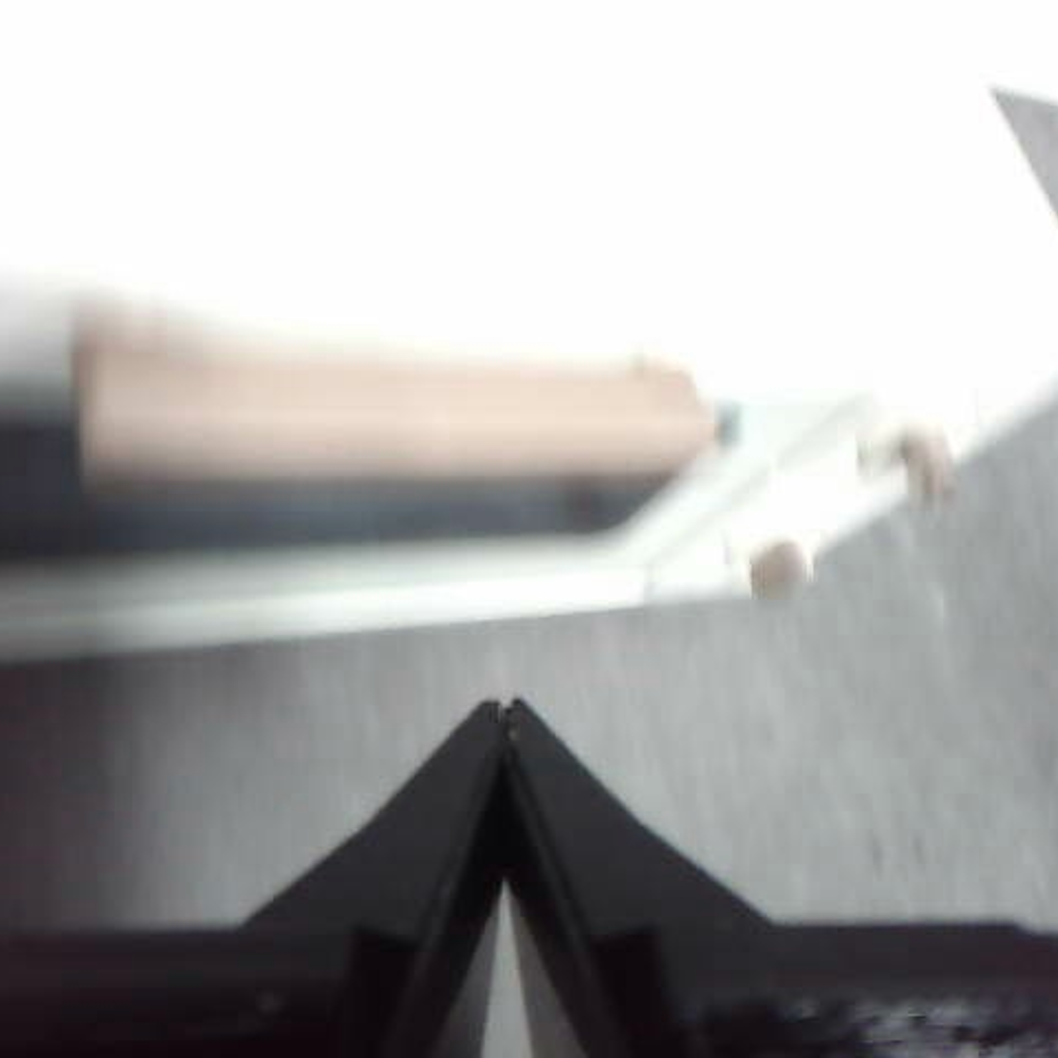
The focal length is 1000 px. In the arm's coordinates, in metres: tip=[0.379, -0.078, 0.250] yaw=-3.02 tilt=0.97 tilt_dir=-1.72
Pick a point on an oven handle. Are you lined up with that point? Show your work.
Oven handle: pixel (384, 419)
Going straight down, the gripper lands at: (223, 1005)
Offset right in the image ≈ -0.010 m (measured in the arm's xy plane; from this camera angle, the point appears right of the landing spot)
Offset up in the image ≈ 0.084 m
Image right, in the arm's axes = (cos(yaw), sin(yaw)) = (cos(-3.02), sin(-3.02)) = (-0.993, -0.121)
Image up, in the arm's axes = (-sin(yaw), cos(yaw)) = (0.121, -0.993)
Move = offset right · image right + offset up · image up = -0.010 · (-0.993, -0.121) + 0.084 · (0.121, -0.993) = (0.020, -0.082) m
New position = tip + move = (0.379, -0.078) + (0.020, -0.082) = (0.399, -0.160) m
Length of the move = √(0.020² + (-0.082)²) = 0.084 m
Lined up (within 0.02 m)? 0.084 ≥ 0.02, so no
